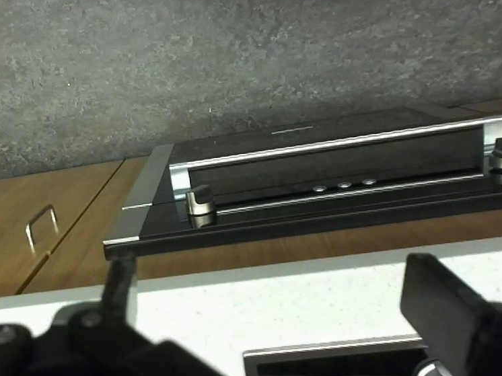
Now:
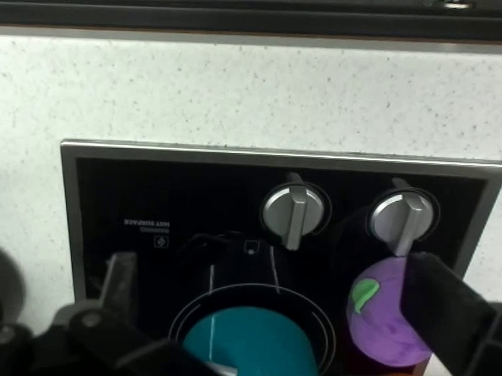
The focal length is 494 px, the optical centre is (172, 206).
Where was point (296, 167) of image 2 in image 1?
hidden
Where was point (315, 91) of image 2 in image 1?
hidden
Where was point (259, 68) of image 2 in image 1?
[390, 279]
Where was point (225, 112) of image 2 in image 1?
[370, 313]
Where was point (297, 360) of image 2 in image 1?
out of view
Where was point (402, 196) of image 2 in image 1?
out of view
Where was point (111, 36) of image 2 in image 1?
[273, 273]
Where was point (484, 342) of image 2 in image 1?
on the gripper
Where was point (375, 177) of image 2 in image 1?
out of view
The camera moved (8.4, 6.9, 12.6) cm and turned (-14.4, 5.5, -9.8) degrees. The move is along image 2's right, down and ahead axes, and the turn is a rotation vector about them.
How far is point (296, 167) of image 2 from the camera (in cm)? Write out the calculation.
In image 1: hidden, so can't triangulate
Estimated depth ≈ 33.9 cm
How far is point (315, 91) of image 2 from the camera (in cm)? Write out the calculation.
In image 1: hidden, so can't triangulate
Estimated depth ≈ 31.7 cm
